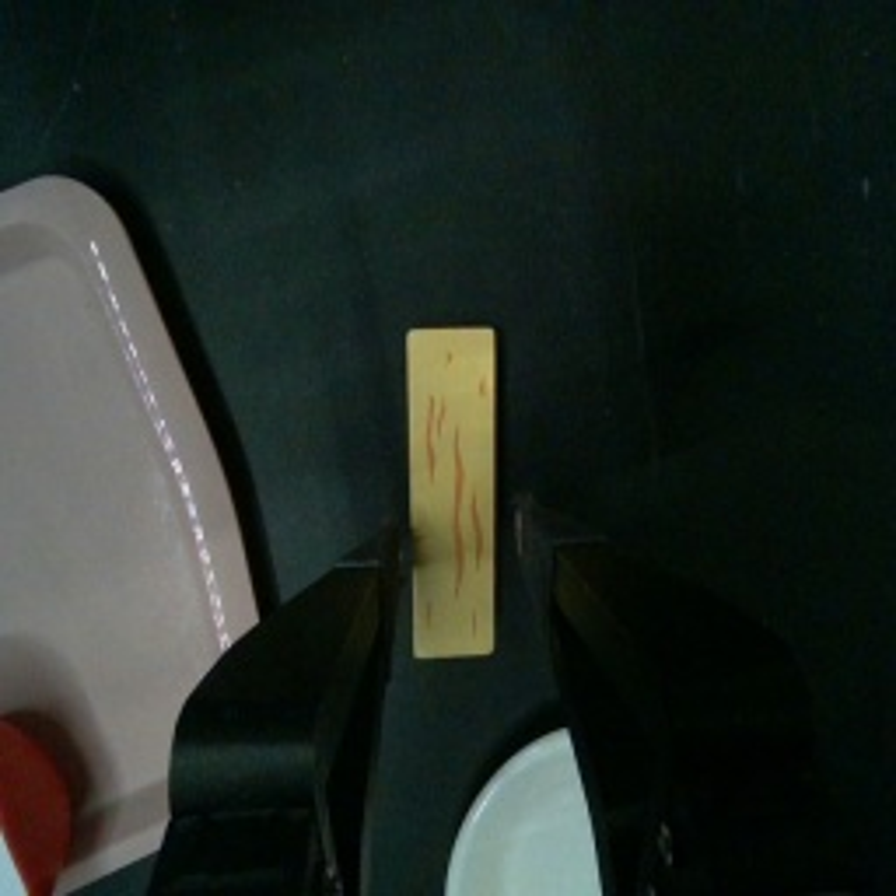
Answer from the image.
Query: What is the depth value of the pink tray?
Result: 173 millimetres.
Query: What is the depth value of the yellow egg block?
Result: 171 millimetres.
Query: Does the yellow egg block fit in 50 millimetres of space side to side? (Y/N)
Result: Y.
